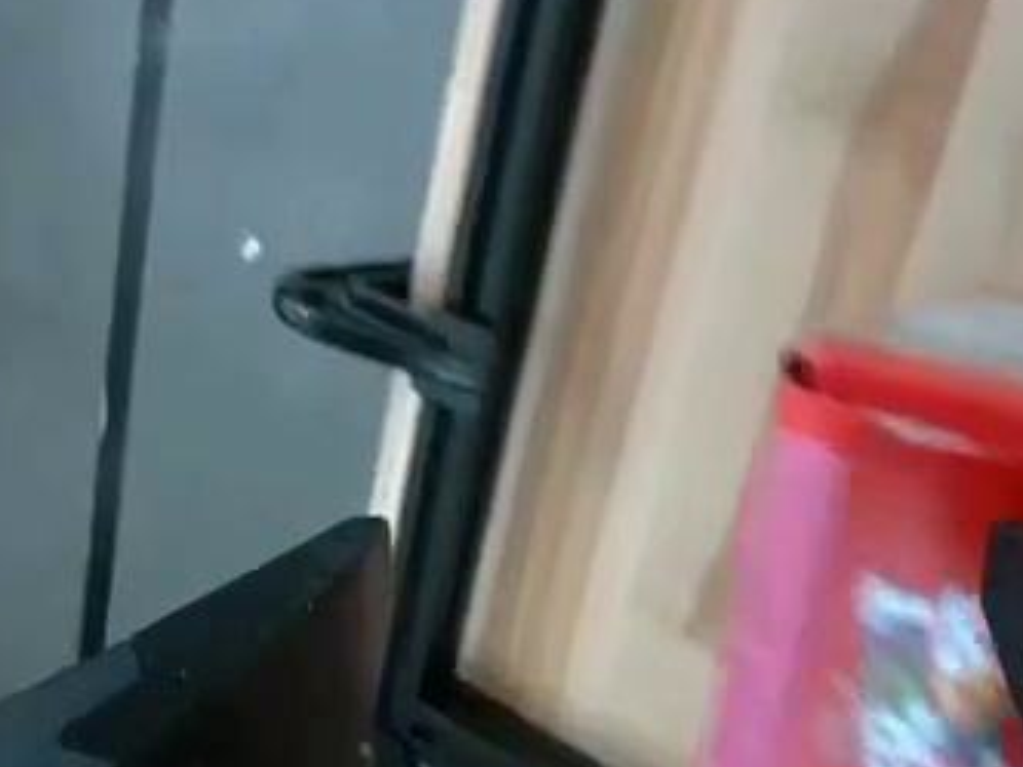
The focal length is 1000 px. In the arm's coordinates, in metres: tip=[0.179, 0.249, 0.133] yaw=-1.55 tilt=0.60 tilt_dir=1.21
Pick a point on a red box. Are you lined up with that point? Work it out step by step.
Red box: pixel (956, 426)
Going straight down, the gripper lands at: (763, 531)
Error right in the picture ≈ 0.021 m
Error up in the picture ≈ 0.015 m
Picture right, in the arm's axes = (cos(yaw), sin(yaw)) = (cos(-1.55), sin(-1.55)) = (0.021, -1.000)
Picture up, in the arm's axes = (-sin(yaw), cos(yaw)) = (1.000, 0.021)
Move = error right * picture right + error up * picture up = 0.021 * (0.021, -1.000) + 0.015 * (1.000, 0.021) = (0.015, -0.021) m
Goal = tip + move = (0.179, 0.249) + (0.015, -0.021) = (0.194, 0.228) m
Distance to move = sqrt(0.015^2 + (-0.021)^2) = 0.026 m
Lined up (within 0.02 m)? 0.026 >= 0.02, so no
